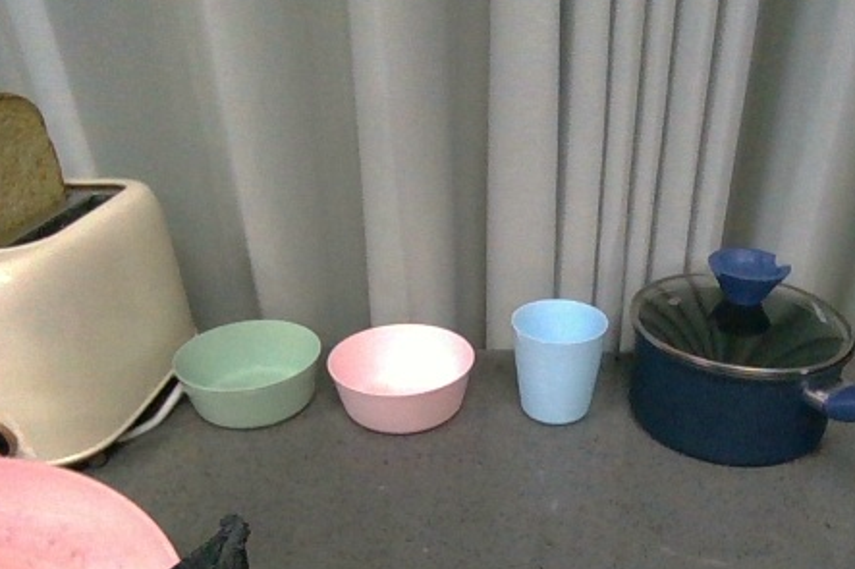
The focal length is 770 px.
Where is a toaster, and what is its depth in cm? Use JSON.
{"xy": [37, 342], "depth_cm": 49.8}
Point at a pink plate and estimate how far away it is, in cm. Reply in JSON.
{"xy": [6, 554], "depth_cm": 37.7}
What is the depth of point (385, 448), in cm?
58.7
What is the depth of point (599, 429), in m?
0.612
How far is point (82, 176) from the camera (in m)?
0.638
